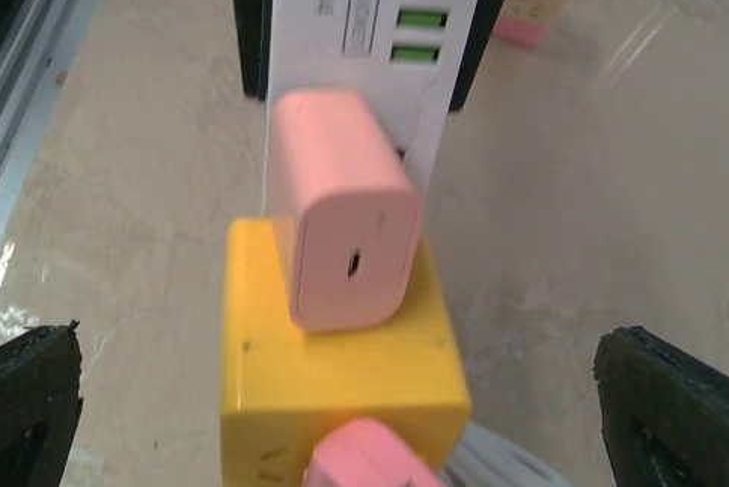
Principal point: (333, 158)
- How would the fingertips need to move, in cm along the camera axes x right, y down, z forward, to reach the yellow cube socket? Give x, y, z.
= (-0.9, 1.7, 3.6)
